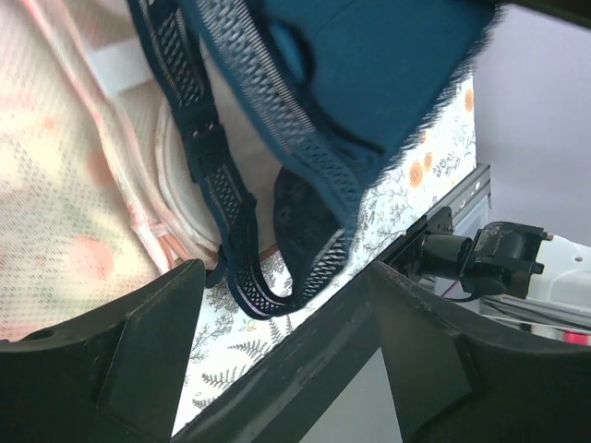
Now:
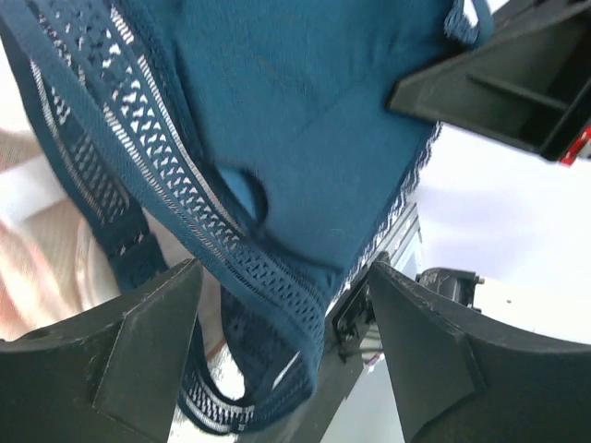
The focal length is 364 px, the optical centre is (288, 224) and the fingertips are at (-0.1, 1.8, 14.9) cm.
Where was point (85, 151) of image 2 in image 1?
[170, 36]
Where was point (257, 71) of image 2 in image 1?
out of view
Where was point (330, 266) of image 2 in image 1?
[372, 146]
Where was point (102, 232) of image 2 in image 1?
[179, 113]
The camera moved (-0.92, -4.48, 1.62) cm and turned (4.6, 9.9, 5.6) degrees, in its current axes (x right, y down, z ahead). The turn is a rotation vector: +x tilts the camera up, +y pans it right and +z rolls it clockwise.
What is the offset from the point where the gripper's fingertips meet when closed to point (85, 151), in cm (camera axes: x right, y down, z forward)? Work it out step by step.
In image 1: (170, 36)
Lens distortion: small
With the camera's turn undone = (170, 36) rotated by (-4.6, -9.9, -5.6) degrees = (84, 74)
Disparity in y = 74 − 151 = -77 px
Pixels from centre = 74 − 224 = -150 px
Depth = (focal length × move down − pixels from centre × move ahead) / disparity = (364 × (-4.48) − (-150) × 1.62) / (-77) = (-1630.72 − (-243)) / (-77) = -1387.72 / (-77) = 18.0 cm
Right of the camera = (x − centre x) × depth / focal length = (85 − 288) × 18.0 / 364 = -10.0 cm
Down from the camera = (y − centre y) × depth / focal length = (151 − 224) × 18.0 / 364 = -3.6 cm
From the fingertips = (right, down, depth) − fingertips = (-10.0, -3.6, 18.0) − (-0.1, 1.8, 14.9) = (-9.9, -5.4, 3.1) cm
Between the fingers? no
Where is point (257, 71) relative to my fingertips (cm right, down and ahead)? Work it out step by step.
In image 1: out of view, so can't triangulate
Estimated depth ≈ 13.1 cm
Right of the camera = (x − centre x) × depth / focal length = (257 − 288) × 13.1 / 364 = -1.1 cm
Down from the camera = (y − centre y) × depth / focal length = (71 − 224) × 13.1 / 364 = -5.5 cm
From the fingertips = (right, down, depth) − fingertips = (-1.1, -5.5, 13.1) − (-0.1, 1.8, 14.9) = (-1.0, -7.3, -1.8) cm
Between the fingers? no
